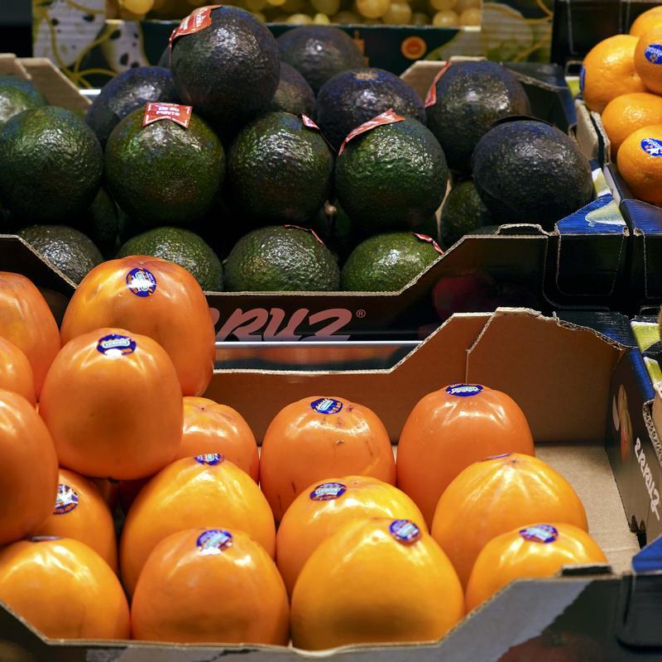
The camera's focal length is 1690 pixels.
Q1. The orange fruit seen at (375, 588) closer than 60 in to the lens?
A1. yes

Q2. The red banner sticker seen at (371, 125) closer than 18 in to the lens?
A2. no

Q3. The avocado seen at (226, 68) closer than 70 in to the lens?
A3. yes

Q4. The cardboard produce box seen at (249, 318) closer than 68 in to the lens?
A4. yes

Q5. The surface at (62, 11) closer than 20 in to the lens?
A5. no

Q6. The surface at (39, 123) closer than 50 in to the lens?
A6. yes

Q7. Distance, the avocado seen at (226, 68) to the orange fruit seen at (375, 588)?
A7. 14.1 in

